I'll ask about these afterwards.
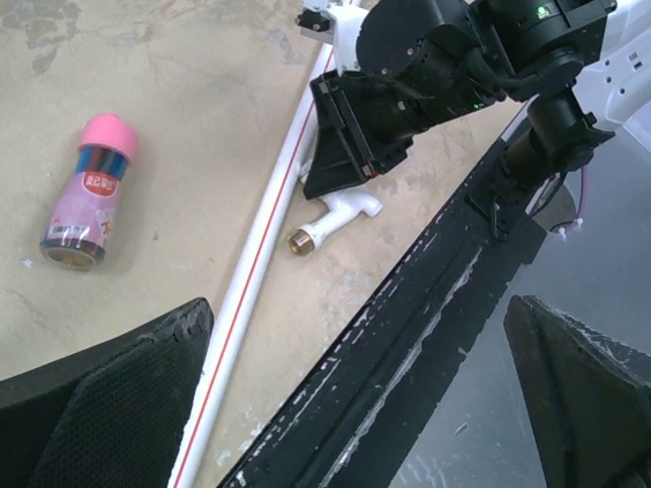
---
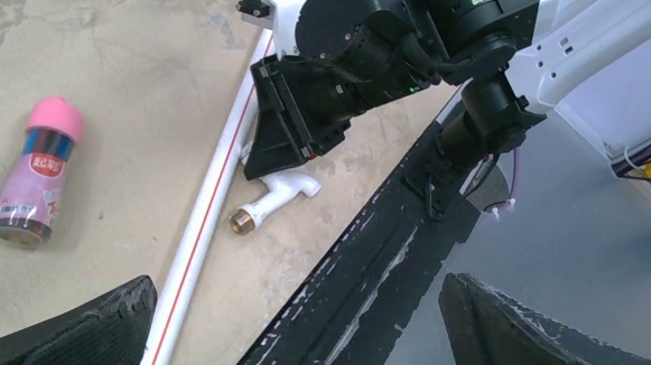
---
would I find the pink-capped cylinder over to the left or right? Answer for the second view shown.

left

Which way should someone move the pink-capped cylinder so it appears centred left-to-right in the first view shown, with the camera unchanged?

right

